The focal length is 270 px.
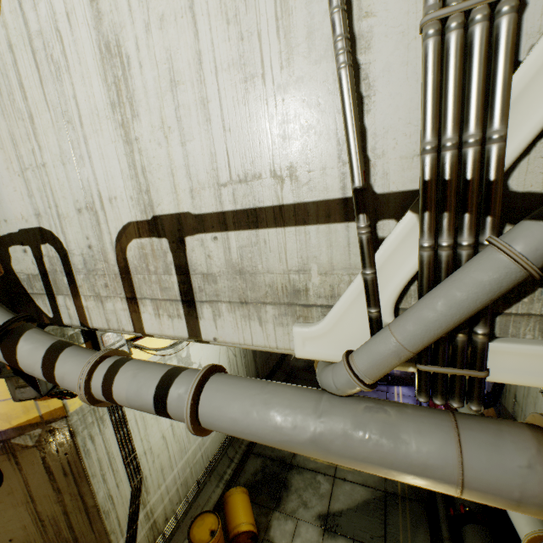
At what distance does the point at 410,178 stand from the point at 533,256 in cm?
82

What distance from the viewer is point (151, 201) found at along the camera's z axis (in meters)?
2.73

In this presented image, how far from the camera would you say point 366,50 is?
175cm

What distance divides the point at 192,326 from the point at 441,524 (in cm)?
876

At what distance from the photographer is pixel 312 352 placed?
2367 millimetres

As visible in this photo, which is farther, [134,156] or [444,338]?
[134,156]

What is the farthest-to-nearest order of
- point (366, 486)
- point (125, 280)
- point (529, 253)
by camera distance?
point (366, 486) > point (125, 280) > point (529, 253)

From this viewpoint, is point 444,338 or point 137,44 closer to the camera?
point 444,338

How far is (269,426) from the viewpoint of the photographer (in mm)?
2145

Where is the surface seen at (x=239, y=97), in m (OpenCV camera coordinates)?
(-0.25, -1.36, 2.13)

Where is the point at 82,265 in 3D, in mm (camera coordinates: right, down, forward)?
(-2377, -80, 3418)

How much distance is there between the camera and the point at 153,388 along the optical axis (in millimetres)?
2660

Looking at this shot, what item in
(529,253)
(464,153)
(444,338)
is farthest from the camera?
(444,338)

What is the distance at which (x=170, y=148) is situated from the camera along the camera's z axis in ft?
8.17

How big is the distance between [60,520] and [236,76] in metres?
8.04

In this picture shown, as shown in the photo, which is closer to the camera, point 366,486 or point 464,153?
point 464,153

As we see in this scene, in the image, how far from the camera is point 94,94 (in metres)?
2.66

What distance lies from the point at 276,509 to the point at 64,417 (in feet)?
21.6

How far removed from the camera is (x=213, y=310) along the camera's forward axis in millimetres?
2801

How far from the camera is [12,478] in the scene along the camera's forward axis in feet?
16.0

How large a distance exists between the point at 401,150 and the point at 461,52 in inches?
21.2

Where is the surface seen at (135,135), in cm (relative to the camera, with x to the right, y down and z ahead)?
(-130, -130, 260)

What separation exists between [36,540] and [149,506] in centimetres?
209
